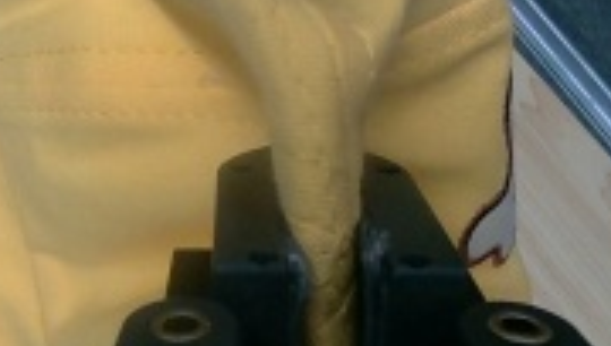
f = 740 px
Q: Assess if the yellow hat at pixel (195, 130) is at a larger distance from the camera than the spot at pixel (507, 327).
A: yes
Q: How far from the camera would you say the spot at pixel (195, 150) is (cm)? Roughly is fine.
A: about 13 centimetres
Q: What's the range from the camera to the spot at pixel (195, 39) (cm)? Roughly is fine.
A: about 12 centimetres
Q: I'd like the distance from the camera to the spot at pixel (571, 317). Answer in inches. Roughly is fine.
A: about 18 inches
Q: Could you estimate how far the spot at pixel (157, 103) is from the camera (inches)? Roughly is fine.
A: about 5 inches
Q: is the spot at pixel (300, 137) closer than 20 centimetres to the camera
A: yes
